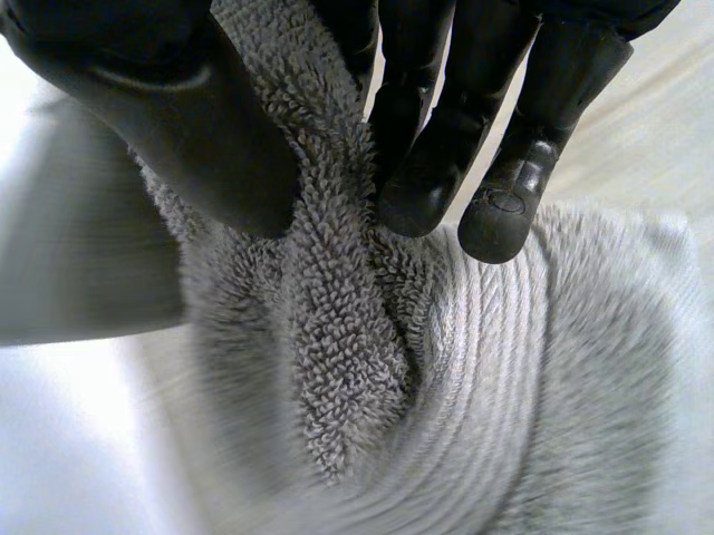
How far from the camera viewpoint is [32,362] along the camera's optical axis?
0.450 m

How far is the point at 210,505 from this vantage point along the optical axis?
0.527m

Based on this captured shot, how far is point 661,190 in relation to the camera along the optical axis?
547 millimetres

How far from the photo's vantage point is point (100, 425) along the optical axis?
490 millimetres

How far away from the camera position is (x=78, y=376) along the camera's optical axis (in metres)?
0.500

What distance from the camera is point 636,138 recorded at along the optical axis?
571 millimetres

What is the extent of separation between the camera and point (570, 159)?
579mm

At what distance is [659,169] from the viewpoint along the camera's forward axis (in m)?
0.555

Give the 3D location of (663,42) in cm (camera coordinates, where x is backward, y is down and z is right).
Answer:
(-59.6, -30.3, 42.5)

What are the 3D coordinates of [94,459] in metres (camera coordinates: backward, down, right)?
(-0.453, 0.204, -0.269)

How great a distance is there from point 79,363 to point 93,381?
2.6 cm

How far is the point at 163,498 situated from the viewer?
51.6 cm

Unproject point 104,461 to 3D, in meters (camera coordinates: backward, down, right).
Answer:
(-0.464, 0.211, -0.265)
